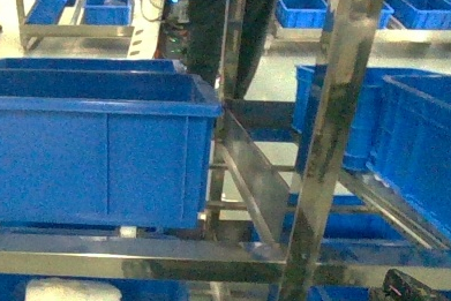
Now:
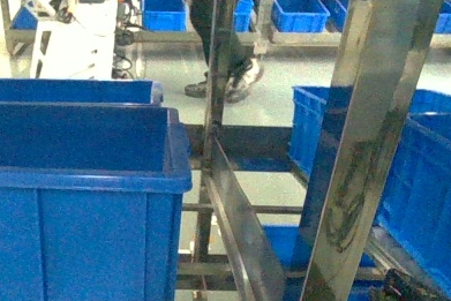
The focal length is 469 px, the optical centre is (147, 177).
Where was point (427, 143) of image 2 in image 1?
[403, 95]
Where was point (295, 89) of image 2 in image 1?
[299, 67]
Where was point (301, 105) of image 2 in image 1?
[303, 80]
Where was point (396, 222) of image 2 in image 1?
[380, 164]
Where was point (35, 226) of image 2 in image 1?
[103, 144]
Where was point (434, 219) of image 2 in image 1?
[408, 155]
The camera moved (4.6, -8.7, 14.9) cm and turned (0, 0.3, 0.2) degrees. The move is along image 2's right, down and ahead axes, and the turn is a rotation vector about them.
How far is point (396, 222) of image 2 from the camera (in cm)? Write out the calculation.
Match in image 1: (380, 164)
Lens distortion: small
Corrected for the turn = (380, 164) rotated by (0, -0.3, -0.2) degrees = (377, 163)
Disparity in y = 163 - 222 = -59 px
Pixels from centre = 163 - 177 = -14 px
Depth = (focal length * move down - pixels from centre * move ahead) / disparity = (469 * (-8.7) - (-14) * 14.9) / (-59) = (-4080.3 - (-208.6)) / (-59) = -3871.7 / (-59) = 65.6 cm
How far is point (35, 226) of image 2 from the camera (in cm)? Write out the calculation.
Match in image 1: (103, 144)
Lens distortion: small
Corrected for the turn = (103, 144) rotated by (0, -0.3, -0.2) degrees = (100, 144)
Disparity in y = 144 - 226 = -82 px
Pixels from centre = 144 - 177 = -33 px
Depth = (focal length * move down - pixels from centre * move ahead) / disparity = (469 * (-8.7) - (-33) * 14.9) / (-82) = (-4080.3 - (-491.7)) / (-82) = -3588.6 / (-82) = 43.8 cm
